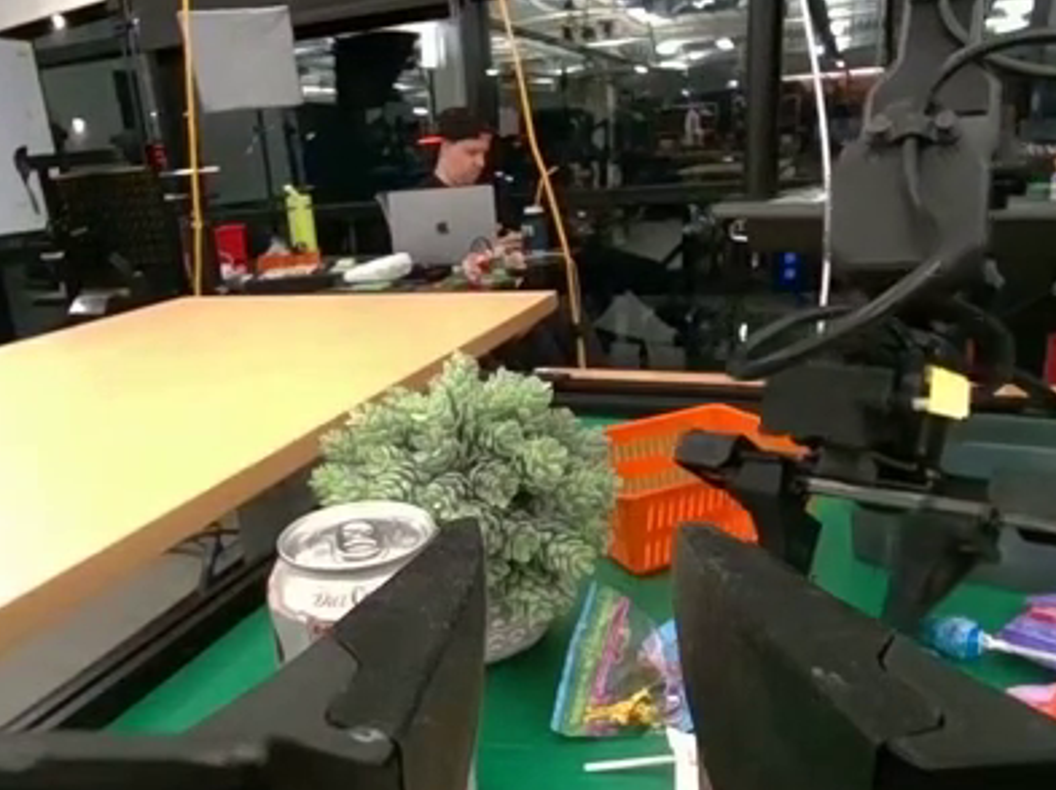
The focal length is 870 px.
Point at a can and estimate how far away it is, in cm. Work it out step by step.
Position in the image: (350, 544)
Edges: (268, 612), (397, 502)
Size in pixels = sqrt((397 - 268)^2 + (612 - 502)^2) = 170 px
Physical size ≈ 6.1 cm
Distance from the camera = focal length * physical size / size in pixels = 870 * 6.1 / 170 = 31.2 cm
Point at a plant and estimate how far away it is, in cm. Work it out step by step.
Position in the image: (463, 450)
Edges: (375, 404), (600, 551)
Size in pixels = sqrt((600 - 375)^2 + (551 - 404)^2) = 269 px
Physical size ≈ 12.8 cm
Distance from the camera = focal length * physical size / size in pixels = 870 * 12.8 / 269 = 41.4 cm
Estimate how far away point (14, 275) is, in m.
3.449
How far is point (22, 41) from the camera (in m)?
3.448
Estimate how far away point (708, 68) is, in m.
3.282
